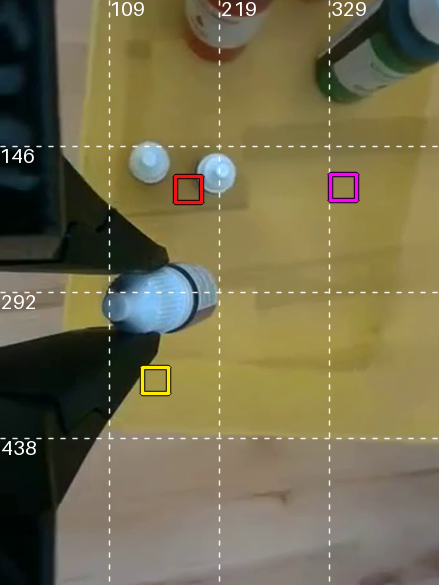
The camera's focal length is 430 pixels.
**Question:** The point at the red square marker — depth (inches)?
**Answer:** 8.8

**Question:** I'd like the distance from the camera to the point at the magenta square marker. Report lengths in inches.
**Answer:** 9.3

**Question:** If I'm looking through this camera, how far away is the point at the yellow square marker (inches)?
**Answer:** 9.5

